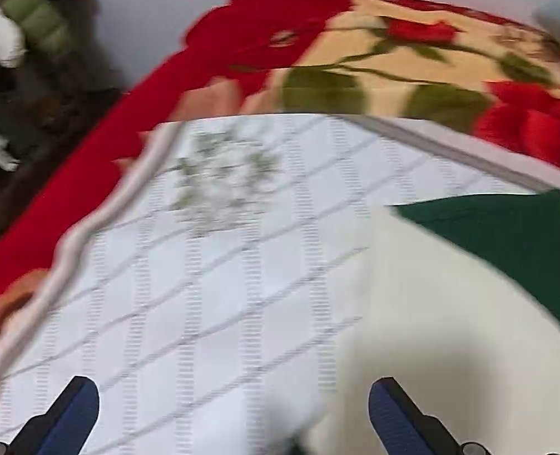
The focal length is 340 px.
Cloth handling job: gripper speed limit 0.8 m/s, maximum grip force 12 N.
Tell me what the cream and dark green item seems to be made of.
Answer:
It seems to be made of soft fabric.
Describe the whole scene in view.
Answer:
A white quilted cloth with a pale border lies over a red and yellowish floral blanket. A cream and dark green piece of fabric rests on the quilted cloth at the right. Two dark gripper fingertips show at the bottom of the view.
Depth estimate for the red floral blanket at (368, 64), please. In centimetres, please. Roughly is fine.
Answer:
The camera is 51 centimeters from the red floral blanket at (368, 64).
I need to know which is nearer the camera, the point at (9, 140) or the point at (58, 340).
Answer:
The closer one is the point at (58, 340).
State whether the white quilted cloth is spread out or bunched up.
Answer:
Spread out
How far is the point at (356, 271) from where the picture was taken? In centimetres, please. Roughly is fine.
Answer:
About 30 centimeters from the camera.
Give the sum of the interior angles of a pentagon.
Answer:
The interior angles of a pentagon add up to 540 degrees.
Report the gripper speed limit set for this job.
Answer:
The gripper speed limit is 0.8 m/s.
